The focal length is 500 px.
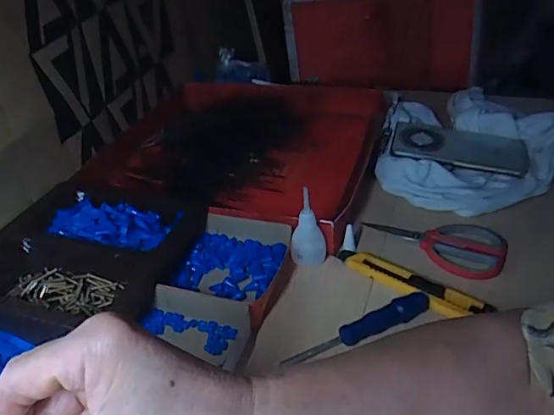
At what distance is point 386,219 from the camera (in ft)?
1.95

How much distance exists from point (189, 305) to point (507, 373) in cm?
27.0

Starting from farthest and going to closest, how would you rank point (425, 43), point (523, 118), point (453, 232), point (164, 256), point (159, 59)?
point (425, 43) > point (159, 59) > point (523, 118) > point (453, 232) > point (164, 256)

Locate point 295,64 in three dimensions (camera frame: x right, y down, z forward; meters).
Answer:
(0.034, -0.270, 0.947)

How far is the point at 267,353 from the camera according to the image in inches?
17.95

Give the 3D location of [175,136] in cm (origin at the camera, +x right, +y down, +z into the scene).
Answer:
(-14.9, -10.4, 74.1)

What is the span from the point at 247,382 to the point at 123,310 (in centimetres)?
27.9

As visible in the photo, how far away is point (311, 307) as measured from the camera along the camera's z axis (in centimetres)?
49.7

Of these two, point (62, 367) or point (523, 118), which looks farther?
point (523, 118)

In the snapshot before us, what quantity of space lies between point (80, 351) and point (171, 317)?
25.2 centimetres

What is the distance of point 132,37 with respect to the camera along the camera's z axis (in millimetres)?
700

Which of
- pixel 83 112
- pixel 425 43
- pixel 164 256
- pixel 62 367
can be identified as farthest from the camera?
pixel 425 43

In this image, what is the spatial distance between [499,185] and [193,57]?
0.51m

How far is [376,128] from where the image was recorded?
0.71 metres

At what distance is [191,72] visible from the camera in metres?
0.83

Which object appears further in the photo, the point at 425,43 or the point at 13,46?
the point at 425,43

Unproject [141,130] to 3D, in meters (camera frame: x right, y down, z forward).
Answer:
(-0.199, -0.113, 0.734)

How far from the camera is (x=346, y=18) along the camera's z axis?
0.93 meters

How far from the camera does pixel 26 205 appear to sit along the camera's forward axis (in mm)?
564

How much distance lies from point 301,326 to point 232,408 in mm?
253

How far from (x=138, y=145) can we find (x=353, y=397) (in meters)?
0.54

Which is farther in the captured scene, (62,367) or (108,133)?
(108,133)

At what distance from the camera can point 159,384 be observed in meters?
0.23
